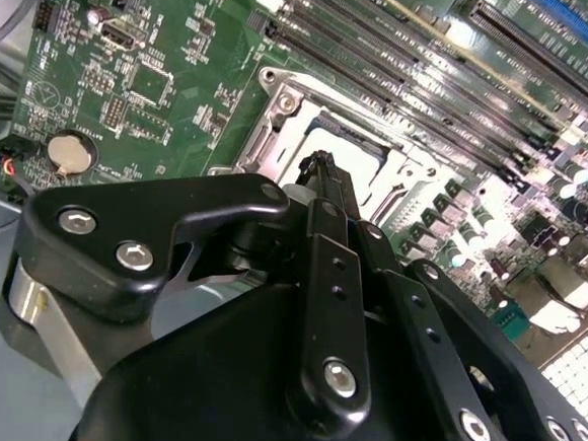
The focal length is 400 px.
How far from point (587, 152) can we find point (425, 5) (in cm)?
11.6

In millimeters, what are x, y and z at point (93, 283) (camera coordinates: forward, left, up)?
(69, 34, -11)

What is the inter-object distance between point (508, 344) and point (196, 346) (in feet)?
0.26

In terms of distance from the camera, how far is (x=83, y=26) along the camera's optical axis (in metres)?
0.17

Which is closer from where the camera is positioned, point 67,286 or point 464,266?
point 67,286

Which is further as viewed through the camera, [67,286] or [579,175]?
[579,175]

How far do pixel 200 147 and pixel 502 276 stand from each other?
18.1 cm

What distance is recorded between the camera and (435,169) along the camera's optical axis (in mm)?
205

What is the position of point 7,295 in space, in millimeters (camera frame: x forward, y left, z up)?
(80, 57, -15)

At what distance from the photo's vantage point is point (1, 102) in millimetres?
196

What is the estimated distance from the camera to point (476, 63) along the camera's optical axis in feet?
0.58

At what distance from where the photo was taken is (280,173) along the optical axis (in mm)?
198

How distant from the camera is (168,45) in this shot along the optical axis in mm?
173

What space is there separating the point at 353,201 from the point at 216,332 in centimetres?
8.1

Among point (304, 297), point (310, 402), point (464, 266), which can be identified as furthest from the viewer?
point (464, 266)

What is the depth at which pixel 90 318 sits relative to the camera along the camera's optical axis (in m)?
0.07

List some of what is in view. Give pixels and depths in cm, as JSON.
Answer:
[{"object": "cpu", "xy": [344, 146], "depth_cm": 19.0}]

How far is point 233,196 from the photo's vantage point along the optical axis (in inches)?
4.14
